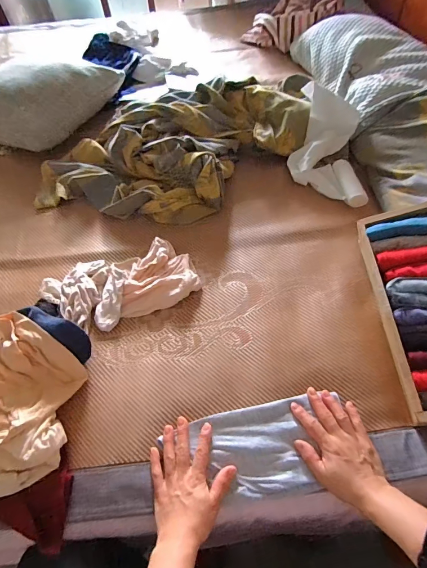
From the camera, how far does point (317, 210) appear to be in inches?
31.47

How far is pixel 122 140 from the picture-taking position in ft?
2.83

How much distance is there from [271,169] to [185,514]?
774 mm

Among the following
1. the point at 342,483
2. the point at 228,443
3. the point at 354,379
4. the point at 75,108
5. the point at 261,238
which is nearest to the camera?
the point at 342,483

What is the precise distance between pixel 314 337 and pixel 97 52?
1.31 metres

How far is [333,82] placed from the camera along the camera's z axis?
102.1 centimetres

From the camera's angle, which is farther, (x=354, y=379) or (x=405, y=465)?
(x=354, y=379)

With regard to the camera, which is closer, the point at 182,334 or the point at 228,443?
the point at 228,443

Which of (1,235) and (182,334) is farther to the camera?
(1,235)

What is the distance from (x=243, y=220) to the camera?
0.81m

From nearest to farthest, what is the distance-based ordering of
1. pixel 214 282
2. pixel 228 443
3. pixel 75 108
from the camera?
pixel 228 443 < pixel 214 282 < pixel 75 108

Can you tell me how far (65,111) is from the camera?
100.9cm

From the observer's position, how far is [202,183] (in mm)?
798

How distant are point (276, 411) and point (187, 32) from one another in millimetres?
1549

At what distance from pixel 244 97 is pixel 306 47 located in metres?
0.41

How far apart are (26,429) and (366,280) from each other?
2.136 ft

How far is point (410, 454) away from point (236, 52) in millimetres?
1427

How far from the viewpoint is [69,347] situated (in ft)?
1.94

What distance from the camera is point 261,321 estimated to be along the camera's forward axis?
64.6cm

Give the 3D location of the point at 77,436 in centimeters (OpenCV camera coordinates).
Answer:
(-21.9, 24.6, 54.8)

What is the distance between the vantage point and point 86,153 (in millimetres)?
936

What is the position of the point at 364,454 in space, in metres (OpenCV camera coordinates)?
(0.221, 0.249, 0.496)

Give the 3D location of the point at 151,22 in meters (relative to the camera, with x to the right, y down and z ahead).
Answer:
(-0.263, -1.106, 1.439)
